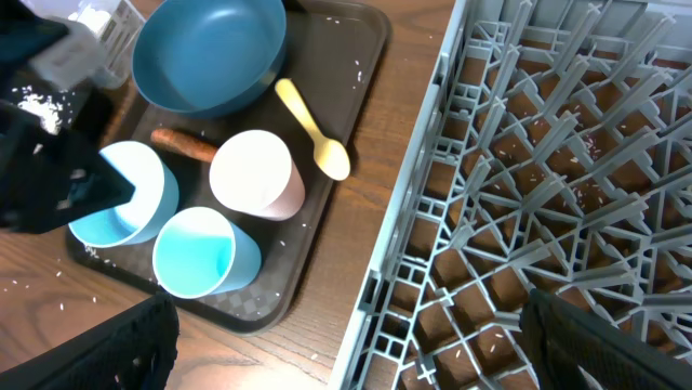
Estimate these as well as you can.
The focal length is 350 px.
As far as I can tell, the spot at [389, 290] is 33 centimetres from the camera.
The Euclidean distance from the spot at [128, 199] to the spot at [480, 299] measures 31 centimetres.
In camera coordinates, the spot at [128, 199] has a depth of 27 centimetres.
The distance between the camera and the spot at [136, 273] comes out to 39 centimetres.
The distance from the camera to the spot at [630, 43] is 35 centimetres.
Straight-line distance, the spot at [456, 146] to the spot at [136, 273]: 38 centimetres.
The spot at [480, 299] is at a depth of 32 centimetres.
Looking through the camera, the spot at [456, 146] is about 36 centimetres away.
